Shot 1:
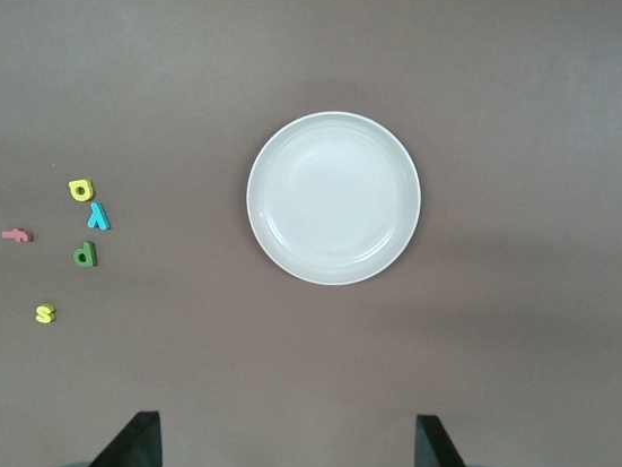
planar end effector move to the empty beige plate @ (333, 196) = 1in right, 4in up
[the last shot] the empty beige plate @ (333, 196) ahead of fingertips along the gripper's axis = 15in
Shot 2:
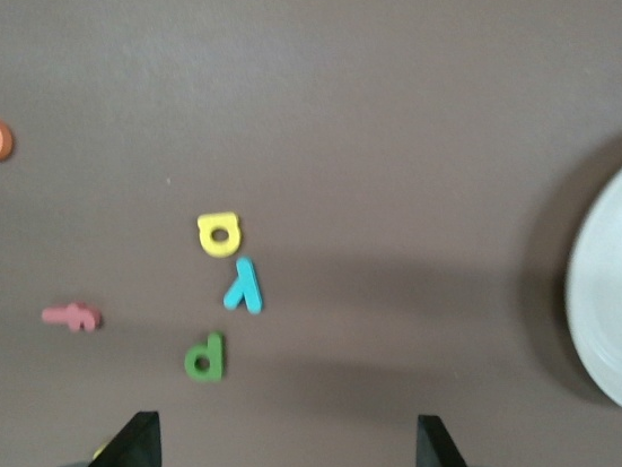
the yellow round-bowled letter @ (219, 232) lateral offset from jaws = 2in left
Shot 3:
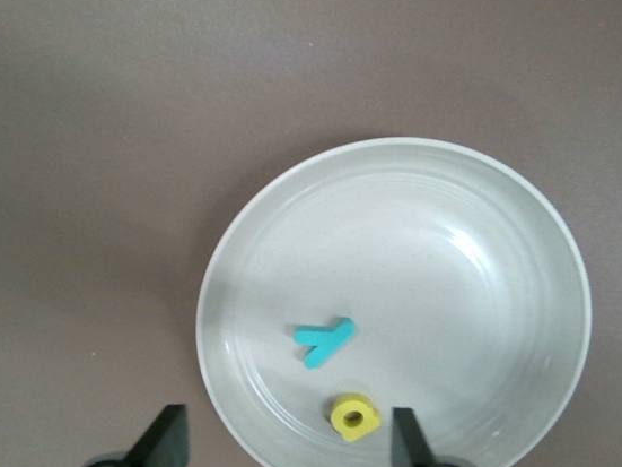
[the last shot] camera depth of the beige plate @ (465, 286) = 9in
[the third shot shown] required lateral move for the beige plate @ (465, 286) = Right
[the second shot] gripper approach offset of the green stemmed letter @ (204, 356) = 5in
